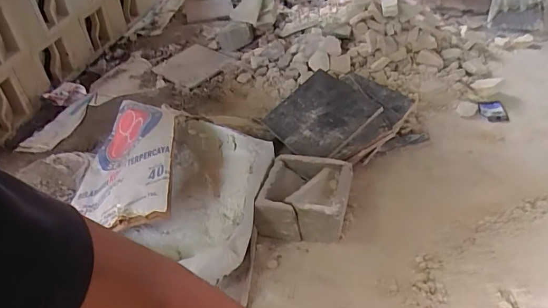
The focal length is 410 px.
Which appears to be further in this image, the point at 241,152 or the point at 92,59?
the point at 92,59

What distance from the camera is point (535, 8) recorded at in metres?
1.754

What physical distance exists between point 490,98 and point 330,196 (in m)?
0.760

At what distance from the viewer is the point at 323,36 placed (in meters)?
1.536

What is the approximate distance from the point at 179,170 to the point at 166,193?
18.5 cm

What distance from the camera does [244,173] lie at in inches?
37.90

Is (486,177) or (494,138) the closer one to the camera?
(486,177)

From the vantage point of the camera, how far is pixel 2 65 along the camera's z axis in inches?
47.58

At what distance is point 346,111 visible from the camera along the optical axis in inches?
44.87

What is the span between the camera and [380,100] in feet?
3.821

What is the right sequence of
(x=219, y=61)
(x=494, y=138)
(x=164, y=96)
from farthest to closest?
(x=219, y=61), (x=164, y=96), (x=494, y=138)

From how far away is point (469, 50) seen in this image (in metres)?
1.633

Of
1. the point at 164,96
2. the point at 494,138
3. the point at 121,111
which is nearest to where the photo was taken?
the point at 121,111

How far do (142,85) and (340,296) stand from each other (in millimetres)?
1030

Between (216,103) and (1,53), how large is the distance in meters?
0.658

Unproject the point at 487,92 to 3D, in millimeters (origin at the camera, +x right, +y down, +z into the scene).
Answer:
(703, -204, 1384)

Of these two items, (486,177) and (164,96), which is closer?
(486,177)

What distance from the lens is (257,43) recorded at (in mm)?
1583

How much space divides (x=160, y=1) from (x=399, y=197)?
4.692ft

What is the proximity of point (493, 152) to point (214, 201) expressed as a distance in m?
0.787

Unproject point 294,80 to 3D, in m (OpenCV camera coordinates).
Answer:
(0.070, -0.251, 1.416)

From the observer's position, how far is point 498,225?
947 millimetres

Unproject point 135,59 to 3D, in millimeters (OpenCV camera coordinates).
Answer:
(-529, -361, 1559)
